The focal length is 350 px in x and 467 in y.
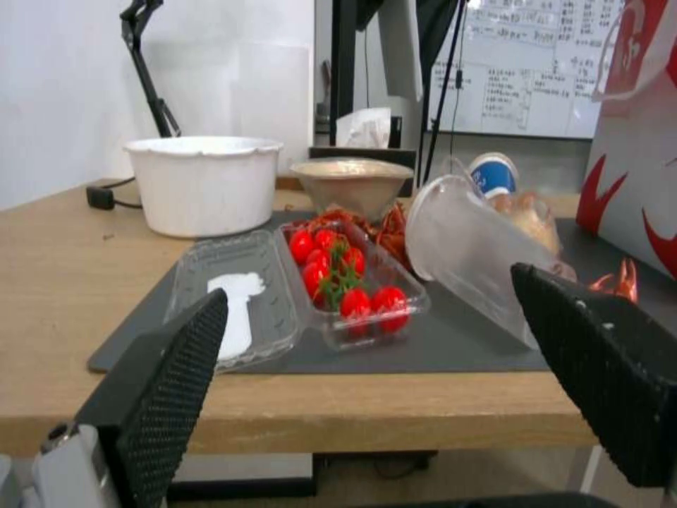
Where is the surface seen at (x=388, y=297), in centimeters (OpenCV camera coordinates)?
(3.6, 2.1, 26.3)

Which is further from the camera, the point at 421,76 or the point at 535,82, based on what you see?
the point at 535,82

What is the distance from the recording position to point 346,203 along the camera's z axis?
49.1 centimetres

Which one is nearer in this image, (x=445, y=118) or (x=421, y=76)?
(x=421, y=76)

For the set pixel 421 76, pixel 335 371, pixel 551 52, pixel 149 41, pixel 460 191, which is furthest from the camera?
pixel 551 52

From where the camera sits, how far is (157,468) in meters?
0.078

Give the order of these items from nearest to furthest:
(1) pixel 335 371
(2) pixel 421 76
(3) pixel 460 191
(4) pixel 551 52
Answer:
(1) pixel 335 371 < (3) pixel 460 191 < (2) pixel 421 76 < (4) pixel 551 52

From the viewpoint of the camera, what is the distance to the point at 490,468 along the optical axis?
114.9 centimetres

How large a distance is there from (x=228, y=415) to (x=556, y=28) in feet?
10.043

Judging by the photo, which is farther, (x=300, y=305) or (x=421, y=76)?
(x=421, y=76)

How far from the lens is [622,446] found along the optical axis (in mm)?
75

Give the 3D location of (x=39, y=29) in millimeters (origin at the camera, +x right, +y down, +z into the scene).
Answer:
(-632, -364, 701)

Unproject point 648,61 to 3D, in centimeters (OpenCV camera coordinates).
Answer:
(38.5, -19.0, 42.8)

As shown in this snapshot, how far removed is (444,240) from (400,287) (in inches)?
2.12

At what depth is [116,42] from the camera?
714mm

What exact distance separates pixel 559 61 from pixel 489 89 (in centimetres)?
54.6

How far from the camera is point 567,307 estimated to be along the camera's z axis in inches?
3.53

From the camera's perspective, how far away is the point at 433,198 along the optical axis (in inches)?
12.73

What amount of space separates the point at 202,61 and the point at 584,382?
0.815 metres

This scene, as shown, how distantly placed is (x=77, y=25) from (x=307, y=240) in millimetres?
704

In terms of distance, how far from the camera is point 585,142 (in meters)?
2.751

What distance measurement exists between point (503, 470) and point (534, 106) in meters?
2.205

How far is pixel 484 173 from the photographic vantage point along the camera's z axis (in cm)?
52.7
